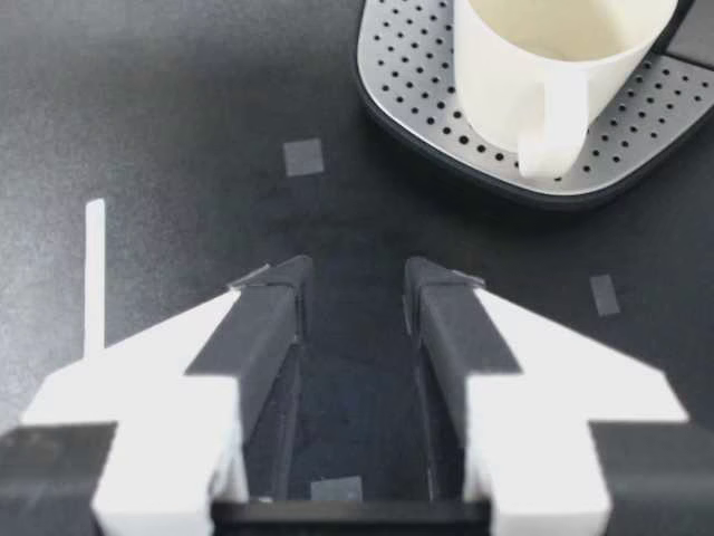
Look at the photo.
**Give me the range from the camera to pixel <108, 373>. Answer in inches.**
about 3in

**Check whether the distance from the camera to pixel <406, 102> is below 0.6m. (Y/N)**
Y

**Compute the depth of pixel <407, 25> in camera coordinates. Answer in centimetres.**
about 34cm

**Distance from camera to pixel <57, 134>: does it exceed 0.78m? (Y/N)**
N

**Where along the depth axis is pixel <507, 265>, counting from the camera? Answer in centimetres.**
about 34cm

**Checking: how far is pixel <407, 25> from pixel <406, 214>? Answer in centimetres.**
about 9cm

